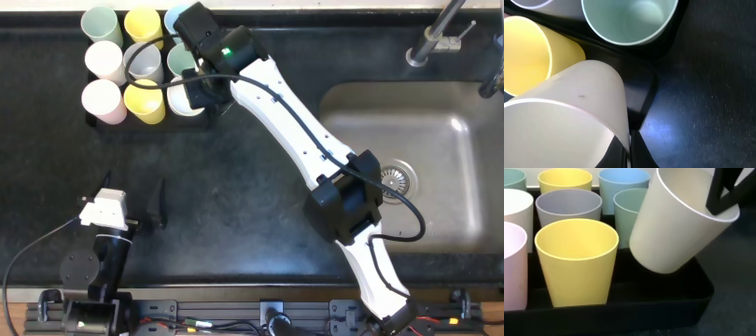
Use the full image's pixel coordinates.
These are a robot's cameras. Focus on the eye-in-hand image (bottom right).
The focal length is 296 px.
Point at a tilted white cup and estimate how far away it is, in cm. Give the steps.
Pixel: (671, 225)
Endpoints: (649, 188), (701, 249)
Span in the image = sqrt((701 - 649)^2 + (249 - 188)^2) = 80 px
Actual span ≈ 6.2 cm
Depth = focal length * actual span / span in the image = 296 * 6.2 / 80 = 22.9 cm
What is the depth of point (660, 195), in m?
0.211
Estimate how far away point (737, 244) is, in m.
0.441
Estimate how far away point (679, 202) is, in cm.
20.3
